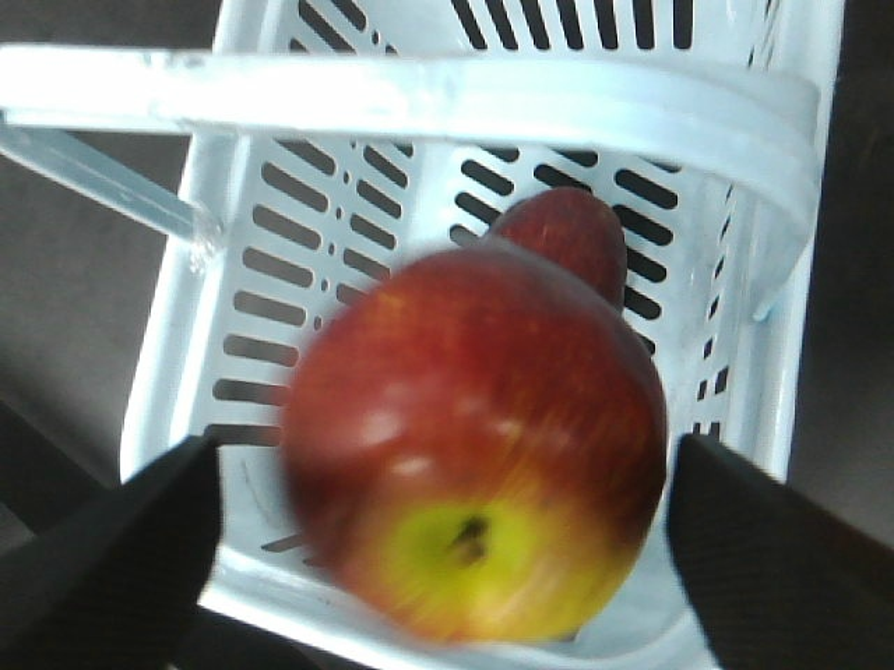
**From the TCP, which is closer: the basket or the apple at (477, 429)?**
apple

